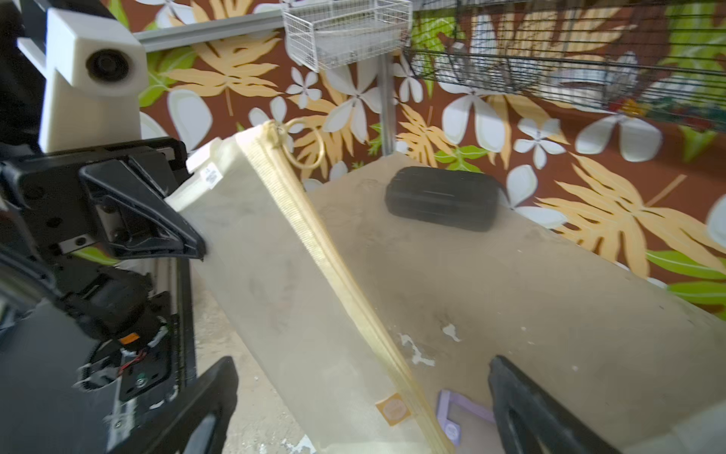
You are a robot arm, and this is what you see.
hey which is further back, the pouch seen at (298, 283) or the black hard case seen at (441, 198)
=> the black hard case
hey which is further back, the point at (316, 228) or the point at (572, 248)
=> the point at (572, 248)
hey which is further back, the point at (554, 247) or the point at (639, 381)
=> the point at (554, 247)
hey which is further back, the point at (98, 246) or the point at (298, 324)
=> the point at (98, 246)
How far does the camera sit from the point at (560, 259)? Round it. Don't use digits.
=> forty-eight centimetres
What's the as-the-crow-flies distance from the point at (316, 228) to the black hard case seen at (441, 198)? Round it. Don't use digits.
=> forty-eight centimetres
